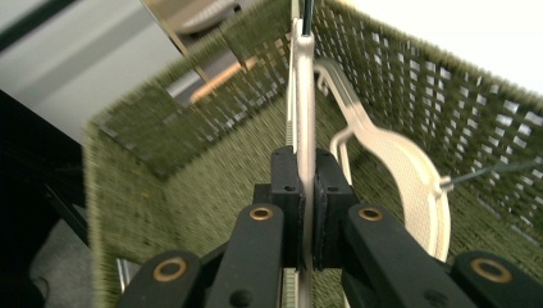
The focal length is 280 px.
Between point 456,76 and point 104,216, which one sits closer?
point 456,76

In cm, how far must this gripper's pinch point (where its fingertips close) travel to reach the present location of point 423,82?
13.7

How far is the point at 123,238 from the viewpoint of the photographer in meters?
0.211

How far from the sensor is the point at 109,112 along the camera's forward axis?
28.0 cm

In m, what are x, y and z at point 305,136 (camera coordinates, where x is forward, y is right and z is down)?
(0.091, 0.011, -0.006)

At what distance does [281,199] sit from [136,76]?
1406 millimetres

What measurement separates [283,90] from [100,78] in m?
1.156

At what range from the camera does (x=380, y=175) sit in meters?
0.262

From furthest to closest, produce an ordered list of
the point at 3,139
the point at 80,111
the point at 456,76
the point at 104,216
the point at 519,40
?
the point at 80,111
the point at 3,139
the point at 519,40
the point at 104,216
the point at 456,76

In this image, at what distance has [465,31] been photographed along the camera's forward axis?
1.045 ft

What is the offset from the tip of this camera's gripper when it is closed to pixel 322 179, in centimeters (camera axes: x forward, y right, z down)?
(-2.7, 0.6, 0.0)

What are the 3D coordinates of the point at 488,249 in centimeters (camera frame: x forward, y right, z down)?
(20.4, 16.0, 7.1)

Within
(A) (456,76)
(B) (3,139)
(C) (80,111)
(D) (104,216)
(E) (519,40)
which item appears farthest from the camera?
(C) (80,111)

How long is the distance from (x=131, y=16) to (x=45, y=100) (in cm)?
49.2

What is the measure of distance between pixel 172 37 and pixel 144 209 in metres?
1.235

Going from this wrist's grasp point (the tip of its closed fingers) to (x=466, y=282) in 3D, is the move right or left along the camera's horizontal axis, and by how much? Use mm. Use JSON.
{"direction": "right", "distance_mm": 29}

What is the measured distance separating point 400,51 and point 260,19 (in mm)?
158

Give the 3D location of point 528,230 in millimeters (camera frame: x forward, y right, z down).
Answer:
(199, 184, 55)

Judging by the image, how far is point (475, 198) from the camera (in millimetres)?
224

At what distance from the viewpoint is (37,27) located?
79.1cm

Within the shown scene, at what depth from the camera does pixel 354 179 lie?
0.883 feet

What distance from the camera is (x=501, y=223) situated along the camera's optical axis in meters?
0.209

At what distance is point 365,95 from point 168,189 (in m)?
0.256

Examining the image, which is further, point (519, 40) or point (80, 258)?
point (80, 258)

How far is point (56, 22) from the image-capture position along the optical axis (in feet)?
3.362

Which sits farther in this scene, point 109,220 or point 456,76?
point 109,220

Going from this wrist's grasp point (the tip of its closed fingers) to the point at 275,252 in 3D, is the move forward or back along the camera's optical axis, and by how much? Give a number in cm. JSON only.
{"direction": "back", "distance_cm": 5.5}
